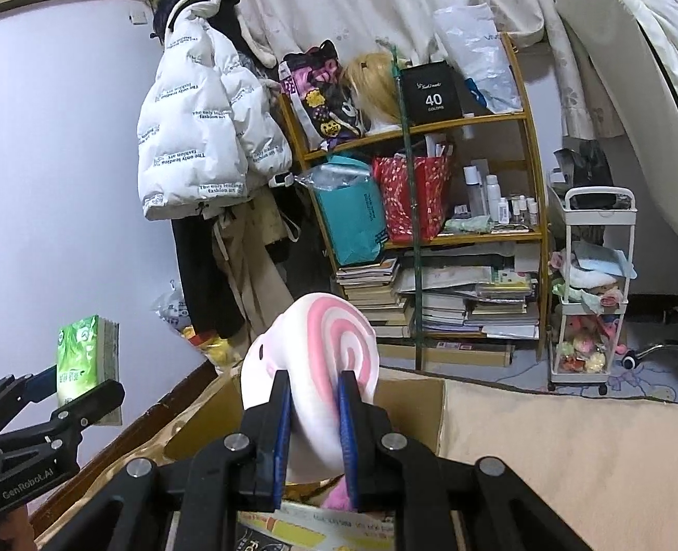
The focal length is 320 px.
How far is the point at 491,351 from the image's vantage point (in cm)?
94.3

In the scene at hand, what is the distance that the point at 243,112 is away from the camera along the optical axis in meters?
0.78

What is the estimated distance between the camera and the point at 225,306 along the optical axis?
3.417ft

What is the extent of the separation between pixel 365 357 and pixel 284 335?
0.126ft

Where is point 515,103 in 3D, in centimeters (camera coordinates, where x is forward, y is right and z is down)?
(63.7, 45.2, -44.0)

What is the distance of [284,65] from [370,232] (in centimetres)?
56.0

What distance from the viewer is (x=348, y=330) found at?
5.32 inches

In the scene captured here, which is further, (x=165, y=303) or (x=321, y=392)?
(x=165, y=303)

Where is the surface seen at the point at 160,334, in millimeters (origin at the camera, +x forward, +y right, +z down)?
(1104, -699, 226)

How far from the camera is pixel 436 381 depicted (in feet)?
0.87

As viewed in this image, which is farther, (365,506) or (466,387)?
(466,387)

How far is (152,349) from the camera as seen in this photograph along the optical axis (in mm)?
1075

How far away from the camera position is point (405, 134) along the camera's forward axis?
30.26 inches

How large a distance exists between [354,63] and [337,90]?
0.10m

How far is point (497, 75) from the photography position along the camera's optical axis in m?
0.63

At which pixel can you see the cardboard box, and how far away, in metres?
(411, 399), 0.282 metres

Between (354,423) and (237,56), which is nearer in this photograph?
(354,423)

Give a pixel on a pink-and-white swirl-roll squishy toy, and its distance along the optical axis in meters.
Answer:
[315, 347], 0.115 meters

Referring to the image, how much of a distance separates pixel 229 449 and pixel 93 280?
1177 mm
